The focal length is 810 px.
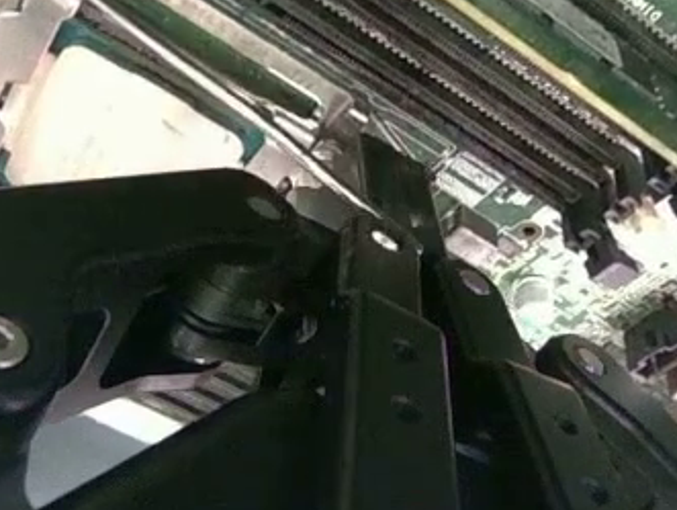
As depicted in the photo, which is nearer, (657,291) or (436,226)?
(436,226)

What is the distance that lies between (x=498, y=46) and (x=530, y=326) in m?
0.076

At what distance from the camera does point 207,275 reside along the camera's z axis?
11.0 cm

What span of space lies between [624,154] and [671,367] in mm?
57

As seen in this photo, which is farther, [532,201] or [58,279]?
[532,201]

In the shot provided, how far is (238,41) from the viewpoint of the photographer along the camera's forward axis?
0.482ft

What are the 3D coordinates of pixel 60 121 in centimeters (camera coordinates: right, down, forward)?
(-5.5, -2.6, 15.8)

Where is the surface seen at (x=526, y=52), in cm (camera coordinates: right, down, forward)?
(3.1, -3.4, 13.3)

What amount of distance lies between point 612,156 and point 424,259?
46 millimetres

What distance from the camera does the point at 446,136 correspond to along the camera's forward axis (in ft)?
0.505

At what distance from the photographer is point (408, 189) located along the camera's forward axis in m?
0.148

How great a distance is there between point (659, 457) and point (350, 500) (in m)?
0.055

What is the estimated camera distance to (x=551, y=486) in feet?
0.277

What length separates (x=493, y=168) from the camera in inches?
6.22

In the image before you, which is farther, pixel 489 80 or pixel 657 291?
pixel 657 291

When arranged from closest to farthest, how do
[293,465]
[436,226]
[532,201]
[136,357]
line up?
[293,465]
[136,357]
[436,226]
[532,201]

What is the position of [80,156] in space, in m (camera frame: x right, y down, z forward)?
(-0.052, -0.020, 0.163)

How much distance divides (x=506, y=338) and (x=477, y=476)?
29 mm

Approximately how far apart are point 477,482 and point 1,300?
55 millimetres

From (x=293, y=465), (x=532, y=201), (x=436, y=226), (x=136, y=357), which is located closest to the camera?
(x=293, y=465)

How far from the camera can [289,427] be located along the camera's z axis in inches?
3.38

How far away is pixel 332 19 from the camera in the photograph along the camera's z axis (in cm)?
14.1

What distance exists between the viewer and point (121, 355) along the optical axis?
106mm
